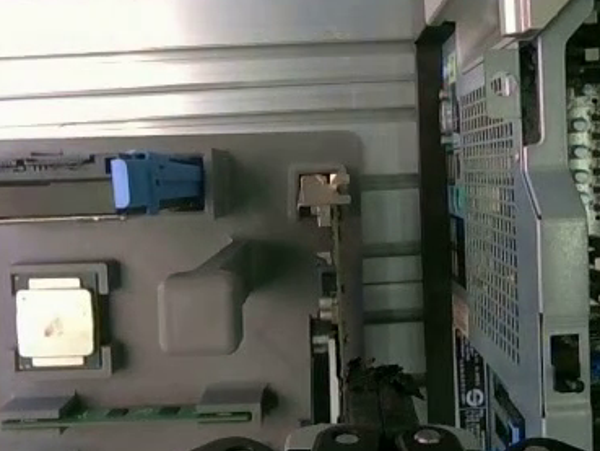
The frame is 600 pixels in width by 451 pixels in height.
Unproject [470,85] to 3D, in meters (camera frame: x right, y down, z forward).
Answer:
(0.079, -0.065, 0.289)

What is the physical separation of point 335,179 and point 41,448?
0.855ft

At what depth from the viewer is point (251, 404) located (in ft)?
1.18

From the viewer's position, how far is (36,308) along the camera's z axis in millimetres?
368

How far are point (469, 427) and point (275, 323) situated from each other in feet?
0.42

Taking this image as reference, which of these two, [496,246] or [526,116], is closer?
[526,116]

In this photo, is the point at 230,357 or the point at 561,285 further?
the point at 230,357

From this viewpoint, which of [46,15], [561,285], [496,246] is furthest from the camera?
[46,15]

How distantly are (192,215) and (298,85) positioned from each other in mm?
97

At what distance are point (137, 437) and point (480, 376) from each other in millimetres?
203

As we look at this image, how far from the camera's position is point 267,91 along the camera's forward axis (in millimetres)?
375

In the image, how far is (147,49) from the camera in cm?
37.6

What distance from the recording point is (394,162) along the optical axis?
1.228ft

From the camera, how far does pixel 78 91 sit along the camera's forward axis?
14.99 inches

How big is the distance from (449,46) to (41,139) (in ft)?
0.79

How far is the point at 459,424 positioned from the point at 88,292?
0.729 feet

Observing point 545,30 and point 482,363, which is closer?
point 545,30

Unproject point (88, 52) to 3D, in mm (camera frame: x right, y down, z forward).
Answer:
(-123, -101, 379)

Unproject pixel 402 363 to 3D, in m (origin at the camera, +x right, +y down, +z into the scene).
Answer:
(0.062, 0.083, 0.385)

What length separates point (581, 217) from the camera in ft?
0.67

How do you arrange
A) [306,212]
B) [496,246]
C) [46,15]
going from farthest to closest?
[46,15]
[306,212]
[496,246]

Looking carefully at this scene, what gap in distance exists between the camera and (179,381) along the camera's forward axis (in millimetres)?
385

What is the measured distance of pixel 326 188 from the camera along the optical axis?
251 mm
